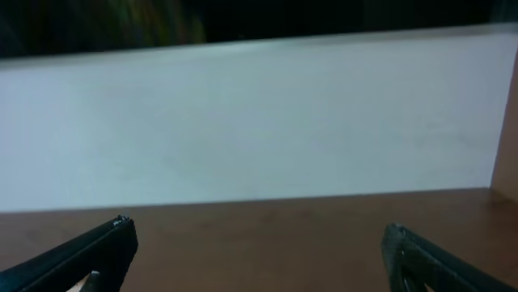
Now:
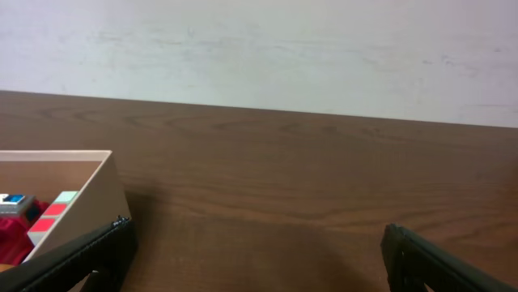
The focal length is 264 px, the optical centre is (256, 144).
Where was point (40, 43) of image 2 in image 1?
[33, 168]
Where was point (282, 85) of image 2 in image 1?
[259, 178]
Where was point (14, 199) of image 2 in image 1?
out of view
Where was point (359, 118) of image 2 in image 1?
[335, 199]
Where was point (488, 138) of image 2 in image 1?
[450, 202]
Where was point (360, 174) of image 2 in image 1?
[341, 260]
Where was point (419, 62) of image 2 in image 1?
[373, 144]
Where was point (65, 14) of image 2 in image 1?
[60, 141]
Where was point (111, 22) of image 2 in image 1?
[101, 143]
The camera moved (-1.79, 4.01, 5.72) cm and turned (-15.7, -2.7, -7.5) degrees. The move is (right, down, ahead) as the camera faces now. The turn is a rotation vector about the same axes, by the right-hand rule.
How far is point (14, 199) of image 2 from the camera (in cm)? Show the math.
Same point in image 1: out of view, so can't triangulate
Depth by eye ≈ 24.0 cm
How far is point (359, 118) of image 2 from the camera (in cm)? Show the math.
Same point in image 1: (335, 199)
Lens distortion: small
Without the rotation = (335, 199) rotated by (15.7, 2.7, 7.5) degrees = (344, 137)
Parallax in y = 137 - 118 = 19 px
Pixels from centre = 137 - 144 = -7 px
Depth = (focal length · move down - pixels from centre · move ahead) / parallax = (264 · 4.01 - (-7) · 5.72) / 19 = (1058.64 - (-40.04)) / 19 = 1098.68 / 19 = 57.8 cm
